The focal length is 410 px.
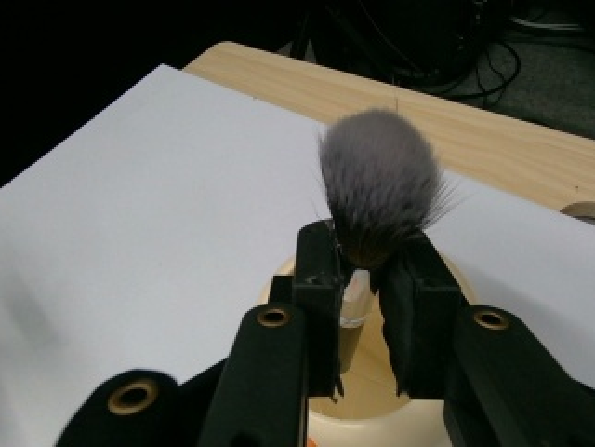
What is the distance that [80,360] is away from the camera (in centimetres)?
32.1

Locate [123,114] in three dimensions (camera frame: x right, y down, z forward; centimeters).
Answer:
(-22.2, -14.0, 52.8)

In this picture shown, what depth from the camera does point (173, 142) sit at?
459mm

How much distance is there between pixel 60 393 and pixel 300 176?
254 millimetres

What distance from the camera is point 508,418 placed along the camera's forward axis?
0.049 m

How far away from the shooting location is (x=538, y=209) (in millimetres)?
276

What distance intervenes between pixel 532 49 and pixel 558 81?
18.9cm

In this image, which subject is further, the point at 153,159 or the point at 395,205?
the point at 153,159

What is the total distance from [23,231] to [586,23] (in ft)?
5.480

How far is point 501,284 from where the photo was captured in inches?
10.00

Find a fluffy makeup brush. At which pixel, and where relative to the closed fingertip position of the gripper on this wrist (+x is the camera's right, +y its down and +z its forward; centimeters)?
[380, 185], offset (0.2, -1.4, -3.5)

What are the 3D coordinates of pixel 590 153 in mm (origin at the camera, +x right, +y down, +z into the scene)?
(238, -57, 315)

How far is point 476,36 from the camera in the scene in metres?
1.318

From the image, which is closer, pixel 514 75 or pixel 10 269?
pixel 10 269

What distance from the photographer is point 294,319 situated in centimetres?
6.9

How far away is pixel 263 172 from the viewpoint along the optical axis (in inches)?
15.11

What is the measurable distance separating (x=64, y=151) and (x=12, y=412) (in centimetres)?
31.6

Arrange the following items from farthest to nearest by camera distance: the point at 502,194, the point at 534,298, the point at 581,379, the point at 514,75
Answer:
the point at 514,75
the point at 502,194
the point at 534,298
the point at 581,379
